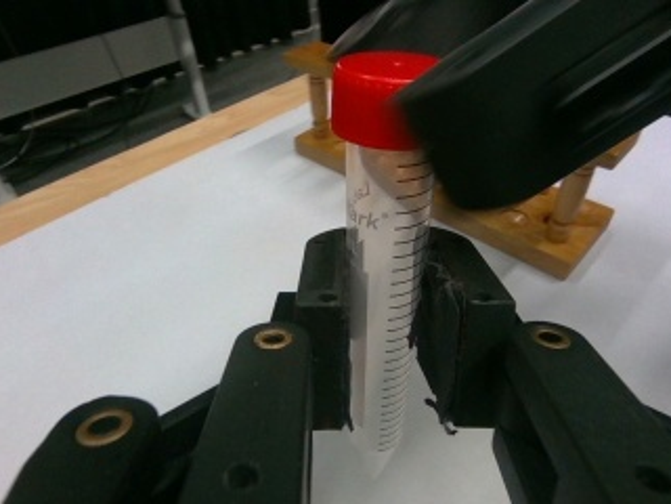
How long would a straight line from the spot at pixel (284, 284) to the spot at pixel (152, 263) be?
[A] 6.5 cm [B] 9.4 cm [C] 13.6 cm [D] 19.7 cm
Answer:
B
Guess how far the spot at pixel (40, 418) is from the lens.
[A] 39.6 cm [B] 7.4 cm [C] 13.0 cm [D] 22.6 cm
Answer:
D
the spot at pixel (374, 211) further from lens than the spot at pixel (143, 320)
[A] Yes [B] No
Answer:
B
quick check: the spot at pixel (101, 78) or the spot at pixel (284, 284) closer to cam?
[A] the spot at pixel (284, 284) [B] the spot at pixel (101, 78)
Answer:
A
Estimate the distance between the camera and the spot at pixel (152, 263).
[A] 126.4 cm [B] 62.2 cm [C] 30.6 cm [D] 256.8 cm
Answer:
C
I'd like the distance from the camera to the spot at pixel (418, 185).
[A] 7.5 cm [B] 4.9 cm
Answer:
A
